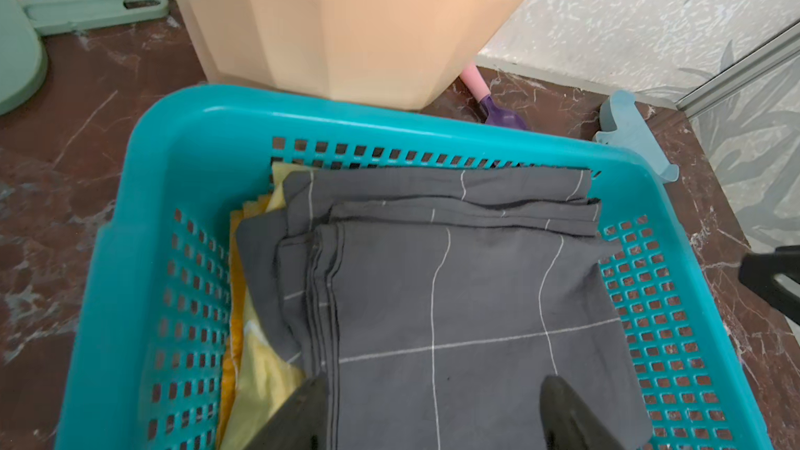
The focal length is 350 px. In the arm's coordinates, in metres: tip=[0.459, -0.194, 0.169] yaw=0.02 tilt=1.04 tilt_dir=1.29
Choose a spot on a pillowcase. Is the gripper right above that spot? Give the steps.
Pillowcase: at (449, 319)
Spot straight below the gripper: (343, 397)
Error right in the image ≈ 0.062 m
Error up in the image ≈ 0.040 m
Image right, in the arm's axes = (cos(yaw), sin(yaw)) = (cos(0.02), sin(0.02)) = (1.000, 0.020)
Image up, in the arm's axes = (-sin(yaw), cos(yaw)) = (-0.020, 1.000)
Move = error right × image right + error up × image up = 0.062 × (1.000, 0.020) + 0.040 × (-0.020, 1.000) = (0.061, 0.041) m
New position = tip + move = (0.459, -0.194) + (0.061, 0.041) = (0.520, -0.153) m
Distance to move = √(0.061² + 0.041²) = 0.073 m
Lined up (within 0.02 m)? 0.073 ≥ 0.02, so no
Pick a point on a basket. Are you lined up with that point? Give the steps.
Basket: at (367, 118)
Spot straight below the gripper: (343, 397)
Error right in the image ≈ -0.014 m, after correcting for the viewing angle (in raw pixels, the point is right of the landing spot)
Error up in the image ≈ 0.121 m
Image right, in the arm's axes = (cos(yaw), sin(yaw)) = (cos(0.02), sin(0.02)) = (1.000, 0.020)
Image up, in the arm's axes = (-sin(yaw), cos(yaw)) = (-0.020, 1.000)
Move = error right × image right + error up × image up = -0.014 × (1.000, 0.020) + 0.121 × (-0.020, 1.000) = (-0.016, 0.121) m
New position = tip + move = (0.459, -0.194) + (-0.016, 0.121) = (0.443, -0.073) m
Distance to move = √((-0.016)² + 0.121²) = 0.122 m
Lined up (within 0.02 m)? 0.122 ≥ 0.02, so no
